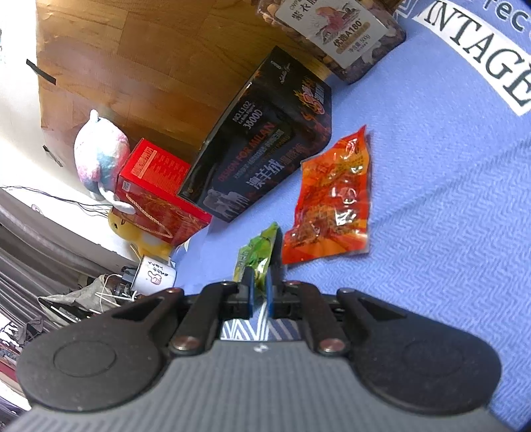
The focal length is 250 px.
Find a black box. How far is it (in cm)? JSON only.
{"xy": [277, 122], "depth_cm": 19.5}
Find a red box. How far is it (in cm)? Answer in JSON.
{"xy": [152, 176], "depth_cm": 42.2}
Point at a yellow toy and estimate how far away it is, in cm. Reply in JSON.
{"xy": [148, 245], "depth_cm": 60.7}
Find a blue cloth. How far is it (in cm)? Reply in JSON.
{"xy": [448, 255], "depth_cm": 7.1}
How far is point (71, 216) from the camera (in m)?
0.701
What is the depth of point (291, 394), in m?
0.038
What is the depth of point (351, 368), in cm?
4.5
